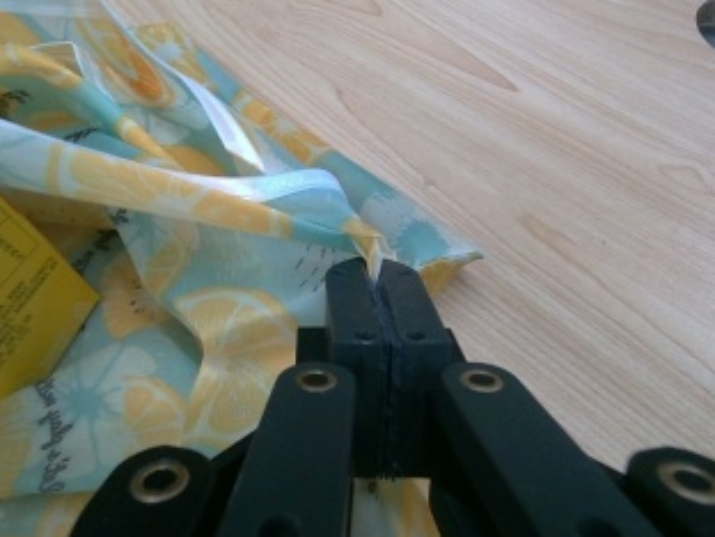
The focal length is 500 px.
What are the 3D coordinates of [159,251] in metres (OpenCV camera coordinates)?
(-0.055, -0.005, 0.135)

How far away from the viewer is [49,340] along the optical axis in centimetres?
13.8

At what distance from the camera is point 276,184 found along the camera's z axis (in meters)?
0.13

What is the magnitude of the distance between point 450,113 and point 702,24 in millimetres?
134

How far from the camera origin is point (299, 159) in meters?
0.18

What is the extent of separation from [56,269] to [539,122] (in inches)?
7.13

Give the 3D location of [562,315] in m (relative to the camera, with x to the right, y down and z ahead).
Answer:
(0.067, 0.015, 0.168)

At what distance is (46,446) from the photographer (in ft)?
0.41

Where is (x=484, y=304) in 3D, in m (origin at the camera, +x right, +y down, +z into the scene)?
(0.042, 0.012, 0.168)

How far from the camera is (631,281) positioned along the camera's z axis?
0.574ft

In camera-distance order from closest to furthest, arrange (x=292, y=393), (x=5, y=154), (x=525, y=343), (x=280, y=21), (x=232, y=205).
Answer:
(x=292, y=393) → (x=5, y=154) → (x=232, y=205) → (x=525, y=343) → (x=280, y=21)

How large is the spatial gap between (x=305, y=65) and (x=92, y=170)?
0.447 feet

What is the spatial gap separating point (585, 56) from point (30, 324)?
23.5 centimetres

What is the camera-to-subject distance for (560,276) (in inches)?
6.86

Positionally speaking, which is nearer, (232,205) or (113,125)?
(232,205)

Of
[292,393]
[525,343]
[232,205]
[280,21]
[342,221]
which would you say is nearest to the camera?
[292,393]

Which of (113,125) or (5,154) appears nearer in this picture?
(5,154)

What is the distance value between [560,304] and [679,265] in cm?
4.7

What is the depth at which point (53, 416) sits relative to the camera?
0.421 ft

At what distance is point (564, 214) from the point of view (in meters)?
0.18

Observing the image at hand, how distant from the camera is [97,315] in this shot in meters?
0.15

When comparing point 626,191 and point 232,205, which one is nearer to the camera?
point 232,205

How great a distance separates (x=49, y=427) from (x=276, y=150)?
113 mm
